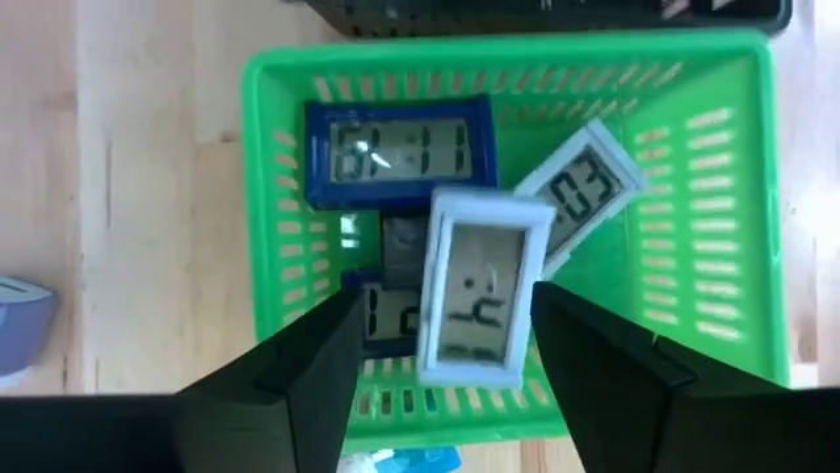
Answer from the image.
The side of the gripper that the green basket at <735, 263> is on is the right.
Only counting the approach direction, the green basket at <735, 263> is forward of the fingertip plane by 26 millimetres.
